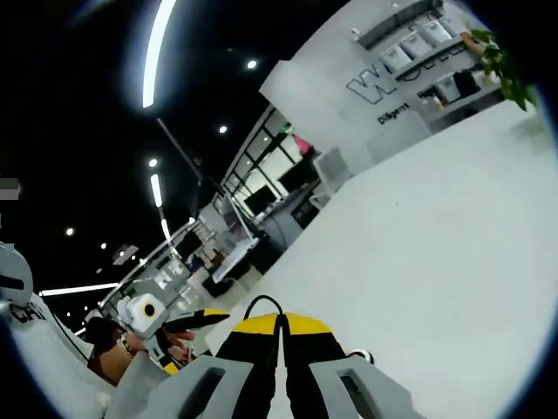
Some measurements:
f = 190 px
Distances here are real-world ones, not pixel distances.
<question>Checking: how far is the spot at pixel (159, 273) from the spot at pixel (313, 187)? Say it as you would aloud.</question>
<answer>Sixteen feet</answer>
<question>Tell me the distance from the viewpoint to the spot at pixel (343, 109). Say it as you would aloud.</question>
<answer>Seven feet</answer>
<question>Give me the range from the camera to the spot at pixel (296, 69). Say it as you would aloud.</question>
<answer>Six feet</answer>
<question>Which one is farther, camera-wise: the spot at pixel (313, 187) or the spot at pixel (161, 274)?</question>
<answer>The spot at pixel (161, 274)</answer>
